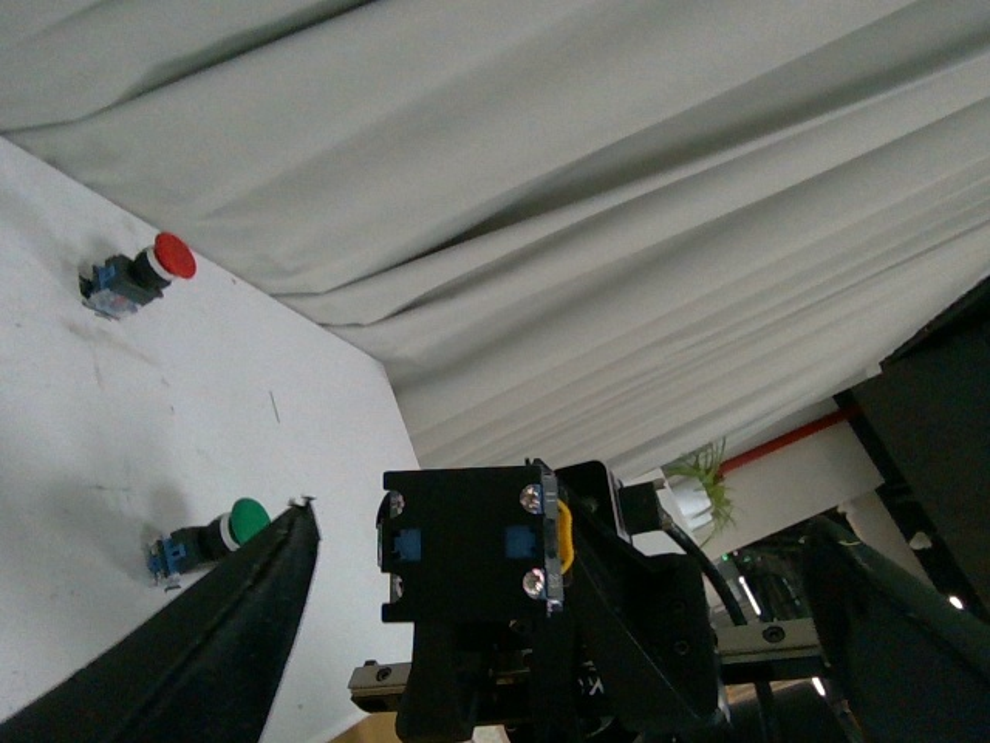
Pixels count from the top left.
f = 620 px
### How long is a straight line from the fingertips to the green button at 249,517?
about 356 mm

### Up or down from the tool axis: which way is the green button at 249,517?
down

